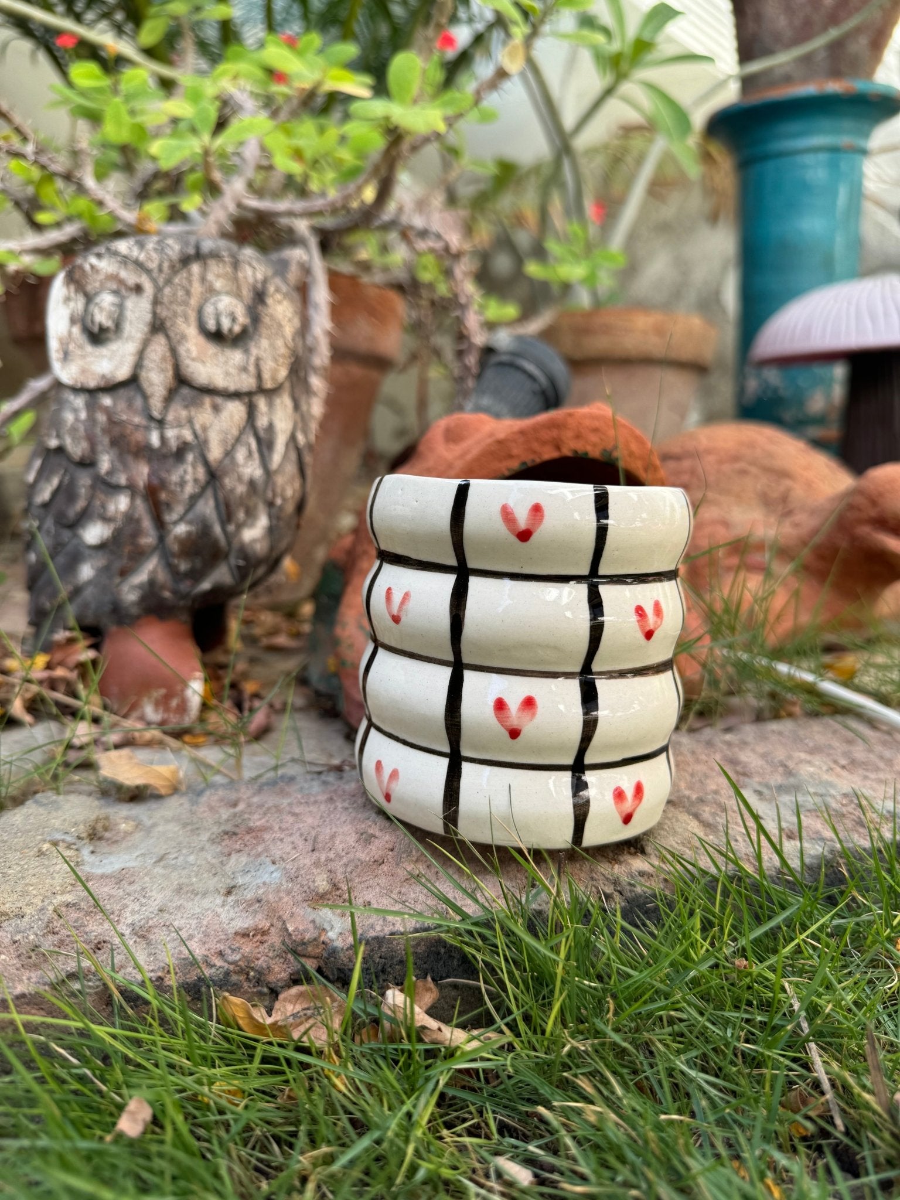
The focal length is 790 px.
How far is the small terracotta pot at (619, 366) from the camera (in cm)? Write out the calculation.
Endpoints: (543, 336), (716, 336)
True size ~ 13.7 cm
Apparent size = 716 - 543 = 173 px
Depth = focal length * true size / apparent size = 790 * 13.7 / 173 = 62.6 cm
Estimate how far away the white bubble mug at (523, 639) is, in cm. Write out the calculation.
Endpoints: (523, 481), (523, 846)
True size ~ 8.6 cm
Apparent size = 846 - 481 = 365 px
Depth = focal length * true size / apparent size = 790 * 8.6 / 365 = 18.6 cm
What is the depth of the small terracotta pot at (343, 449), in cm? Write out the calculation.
Endpoints: (347, 274), (300, 599)
True size ~ 18.6 cm
Apparent size = sqrt((347 - 300)**2 + (599 - 274)**2) = 328 px
Depth = focal length * true size / apparent size = 790 * 18.6 / 328 = 44.8 cm
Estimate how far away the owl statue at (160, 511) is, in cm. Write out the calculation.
Endpoints: (194, 234), (142, 721)
True size ~ 17.3 cm
Apparent size = sqrt((194 - 142)**2 + (721 - 234)**2) = 490 px
Depth = focal length * true size / apparent size = 790 * 17.3 / 490 = 27.9 cm
